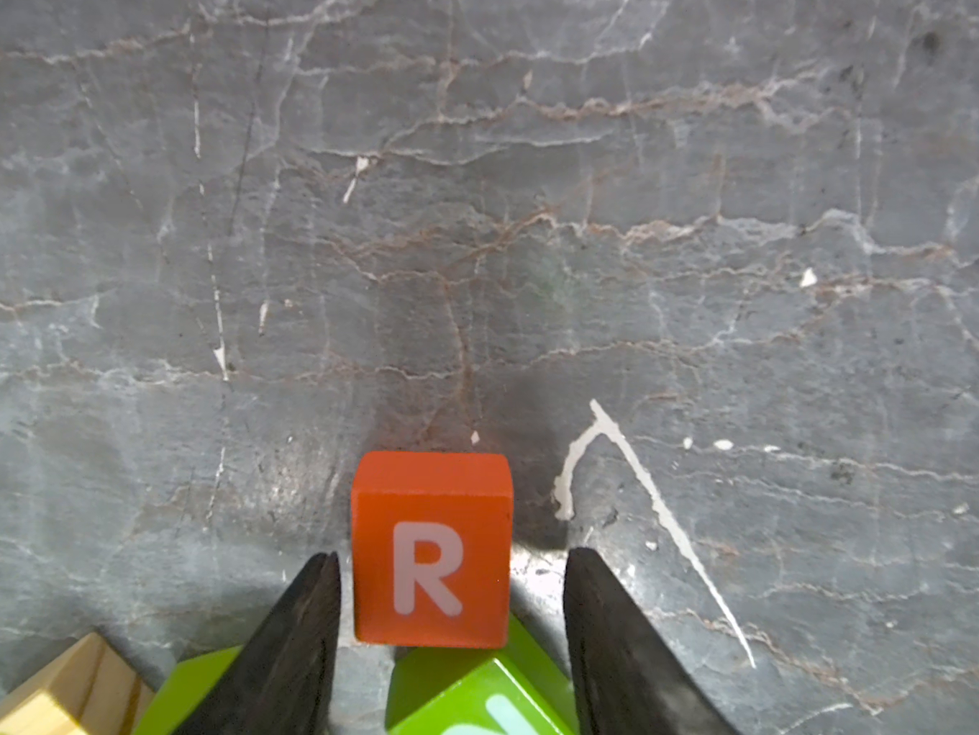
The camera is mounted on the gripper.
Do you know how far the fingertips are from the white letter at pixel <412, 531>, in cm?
1.9 cm.
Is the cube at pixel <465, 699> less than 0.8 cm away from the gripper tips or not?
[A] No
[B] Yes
A
